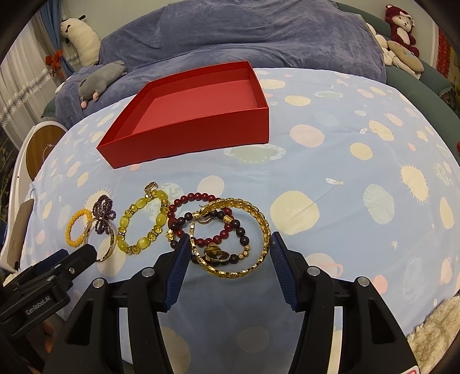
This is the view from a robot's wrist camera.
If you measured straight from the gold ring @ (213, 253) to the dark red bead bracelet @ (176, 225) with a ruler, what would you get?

Roughly 45 millimeters.

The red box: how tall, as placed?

Roughly 50 millimeters.

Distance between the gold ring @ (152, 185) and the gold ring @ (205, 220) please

Roughly 84 millimeters.

